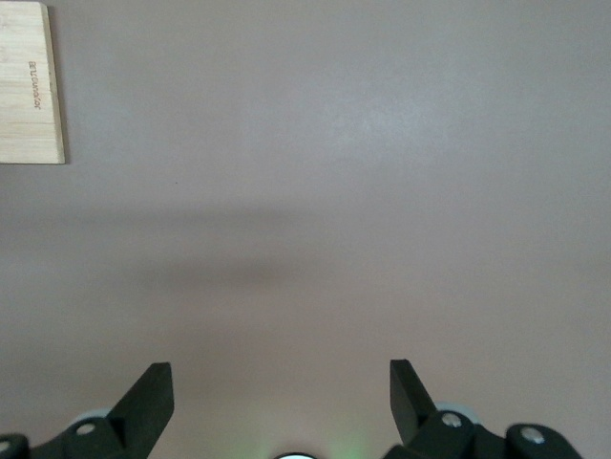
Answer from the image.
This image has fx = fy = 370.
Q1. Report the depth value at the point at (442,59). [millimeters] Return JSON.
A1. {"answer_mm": 567}

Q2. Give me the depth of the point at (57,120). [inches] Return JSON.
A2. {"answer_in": 23.2}

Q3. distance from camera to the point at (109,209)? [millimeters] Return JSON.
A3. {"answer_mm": 626}

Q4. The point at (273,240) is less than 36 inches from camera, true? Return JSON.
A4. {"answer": true}

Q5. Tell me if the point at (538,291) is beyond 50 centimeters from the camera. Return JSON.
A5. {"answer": true}

